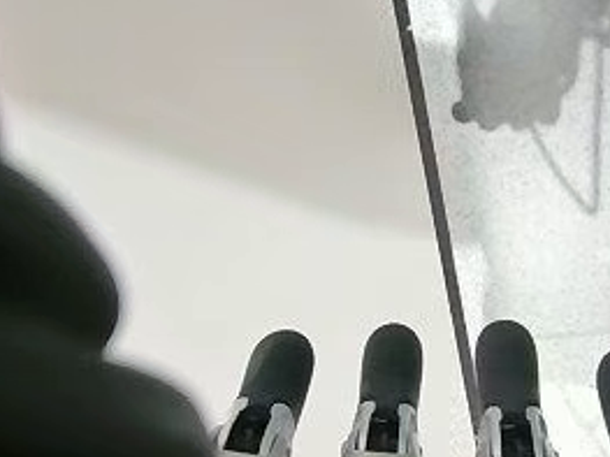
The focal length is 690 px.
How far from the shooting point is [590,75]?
527 mm

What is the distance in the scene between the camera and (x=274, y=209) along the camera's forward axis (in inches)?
13.36

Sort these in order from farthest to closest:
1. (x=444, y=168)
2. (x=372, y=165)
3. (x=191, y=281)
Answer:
(x=444, y=168)
(x=372, y=165)
(x=191, y=281)

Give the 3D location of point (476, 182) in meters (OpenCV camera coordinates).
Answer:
(0.143, -0.039, 0.575)

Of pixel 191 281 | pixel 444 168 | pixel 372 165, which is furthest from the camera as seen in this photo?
pixel 444 168

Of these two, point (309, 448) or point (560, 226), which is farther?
point (560, 226)

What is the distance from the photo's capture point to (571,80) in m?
0.533

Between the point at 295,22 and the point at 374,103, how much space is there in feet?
0.272

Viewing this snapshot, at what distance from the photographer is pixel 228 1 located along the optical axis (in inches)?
13.34

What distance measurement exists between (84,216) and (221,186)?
0.248 feet

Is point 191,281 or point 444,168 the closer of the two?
point 191,281

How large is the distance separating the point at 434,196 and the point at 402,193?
67mm

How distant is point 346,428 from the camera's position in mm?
354

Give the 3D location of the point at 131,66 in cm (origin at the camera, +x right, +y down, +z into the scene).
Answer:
(-6.3, -5.8, 28.1)

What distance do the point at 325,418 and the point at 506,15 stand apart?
365mm

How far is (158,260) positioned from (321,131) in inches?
5.84

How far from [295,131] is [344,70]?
0.243 ft

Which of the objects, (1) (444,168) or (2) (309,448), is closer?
(2) (309,448)

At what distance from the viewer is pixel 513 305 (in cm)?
57.0

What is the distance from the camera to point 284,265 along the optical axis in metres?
0.337

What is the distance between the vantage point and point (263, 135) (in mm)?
343

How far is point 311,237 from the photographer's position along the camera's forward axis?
1.181ft

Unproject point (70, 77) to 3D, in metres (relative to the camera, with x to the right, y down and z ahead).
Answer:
(-0.077, -0.049, 0.256)
